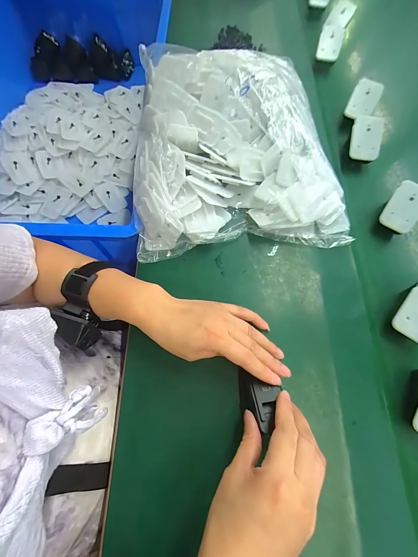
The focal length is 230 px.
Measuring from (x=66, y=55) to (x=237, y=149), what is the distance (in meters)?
0.570

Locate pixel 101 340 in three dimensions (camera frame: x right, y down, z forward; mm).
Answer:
(-158, 90, 341)

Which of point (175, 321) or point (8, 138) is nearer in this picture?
point (175, 321)

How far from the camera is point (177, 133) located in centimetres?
32.6

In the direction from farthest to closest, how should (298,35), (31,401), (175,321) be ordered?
(298,35) → (175,321) → (31,401)

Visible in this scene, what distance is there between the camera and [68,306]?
272 millimetres

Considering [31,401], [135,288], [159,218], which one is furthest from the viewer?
[159,218]

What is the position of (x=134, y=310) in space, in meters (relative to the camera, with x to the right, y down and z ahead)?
(-0.079, 0.033, 0.247)

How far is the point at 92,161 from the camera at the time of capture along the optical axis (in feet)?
1.600

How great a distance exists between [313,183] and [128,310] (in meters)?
0.280

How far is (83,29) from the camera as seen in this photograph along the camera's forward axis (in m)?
0.483

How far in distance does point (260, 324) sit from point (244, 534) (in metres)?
0.176

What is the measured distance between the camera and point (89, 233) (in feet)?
1.053

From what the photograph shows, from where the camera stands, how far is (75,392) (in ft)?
0.679

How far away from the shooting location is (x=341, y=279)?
0.300m

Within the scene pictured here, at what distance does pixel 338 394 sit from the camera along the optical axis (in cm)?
26.1

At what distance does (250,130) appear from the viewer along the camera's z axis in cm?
35.6

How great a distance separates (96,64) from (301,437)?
32.74 inches

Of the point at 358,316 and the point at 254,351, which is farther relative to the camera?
the point at 358,316

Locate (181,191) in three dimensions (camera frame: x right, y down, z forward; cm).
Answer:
(-3.9, -12.3, 32.9)

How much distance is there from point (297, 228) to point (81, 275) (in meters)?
0.276

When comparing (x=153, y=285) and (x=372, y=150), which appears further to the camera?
(x=372, y=150)

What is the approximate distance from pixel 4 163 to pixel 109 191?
19.6 centimetres
